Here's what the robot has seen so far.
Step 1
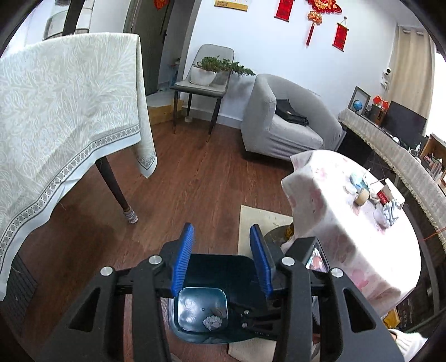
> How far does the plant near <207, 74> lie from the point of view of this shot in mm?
1134
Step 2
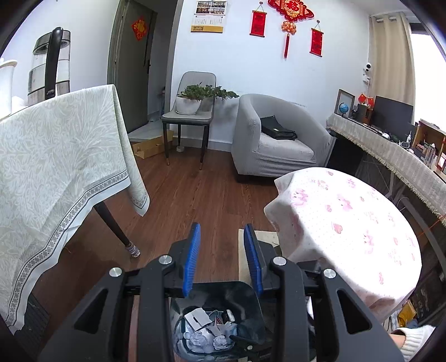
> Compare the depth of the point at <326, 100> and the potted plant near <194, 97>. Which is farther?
point at <326, 100>
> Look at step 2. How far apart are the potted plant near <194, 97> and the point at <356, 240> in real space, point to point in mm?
1308
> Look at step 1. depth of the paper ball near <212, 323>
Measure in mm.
438
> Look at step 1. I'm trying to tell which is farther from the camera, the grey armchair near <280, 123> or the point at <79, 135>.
grey armchair near <280, 123>
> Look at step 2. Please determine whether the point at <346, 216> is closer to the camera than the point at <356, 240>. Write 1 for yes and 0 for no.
0
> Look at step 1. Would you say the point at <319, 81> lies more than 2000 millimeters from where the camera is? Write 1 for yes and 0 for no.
0
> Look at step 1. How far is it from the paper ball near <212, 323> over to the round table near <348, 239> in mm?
504
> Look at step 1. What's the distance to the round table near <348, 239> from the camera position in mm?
203
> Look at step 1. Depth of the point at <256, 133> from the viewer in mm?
1120
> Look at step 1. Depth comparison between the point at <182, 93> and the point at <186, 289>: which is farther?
point at <182, 93>
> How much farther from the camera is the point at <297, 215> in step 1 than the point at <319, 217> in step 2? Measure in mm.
52
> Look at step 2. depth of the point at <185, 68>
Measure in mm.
1391
